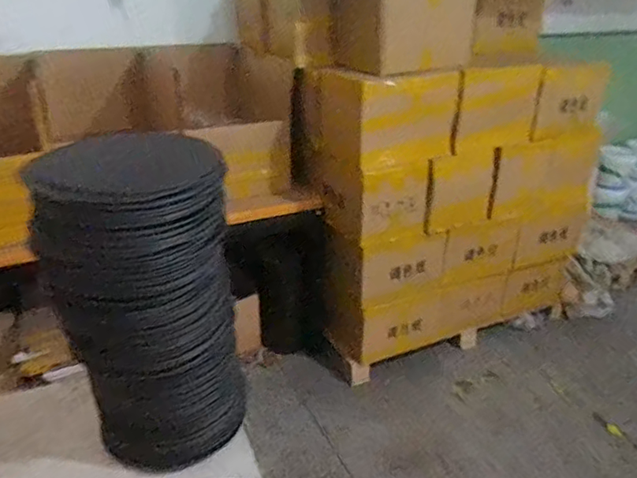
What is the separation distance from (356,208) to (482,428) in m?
0.938

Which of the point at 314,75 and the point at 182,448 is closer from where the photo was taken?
the point at 182,448

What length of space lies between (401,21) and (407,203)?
0.649 meters

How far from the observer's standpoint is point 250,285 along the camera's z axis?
2.234 metres

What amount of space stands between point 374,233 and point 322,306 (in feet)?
1.336

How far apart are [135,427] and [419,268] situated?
1.361 meters

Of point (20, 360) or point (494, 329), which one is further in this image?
point (494, 329)

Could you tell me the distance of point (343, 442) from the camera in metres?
1.825

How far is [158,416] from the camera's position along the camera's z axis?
858mm

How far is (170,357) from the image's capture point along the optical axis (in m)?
0.847

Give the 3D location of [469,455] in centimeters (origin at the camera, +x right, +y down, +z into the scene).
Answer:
(51.5, 73.9, 182.8)

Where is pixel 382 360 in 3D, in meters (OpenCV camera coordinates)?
(0.252, 0.478, 2.103)

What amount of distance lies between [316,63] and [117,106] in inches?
33.97

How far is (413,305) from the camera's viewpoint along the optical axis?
2088 mm

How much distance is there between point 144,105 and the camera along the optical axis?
2.138 meters

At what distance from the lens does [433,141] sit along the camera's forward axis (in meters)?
1.798

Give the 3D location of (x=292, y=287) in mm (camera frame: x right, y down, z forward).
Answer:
(-102, 194, 2138)

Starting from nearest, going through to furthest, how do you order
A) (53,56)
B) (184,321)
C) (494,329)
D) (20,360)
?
1. (184,321)
2. (20,360)
3. (53,56)
4. (494,329)

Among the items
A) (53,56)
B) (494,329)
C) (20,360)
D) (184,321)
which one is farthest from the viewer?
(494,329)

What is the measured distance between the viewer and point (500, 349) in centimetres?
222.1

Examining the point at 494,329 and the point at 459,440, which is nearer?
the point at 459,440

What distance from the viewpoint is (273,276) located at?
2.162m

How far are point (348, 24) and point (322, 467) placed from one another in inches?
56.52
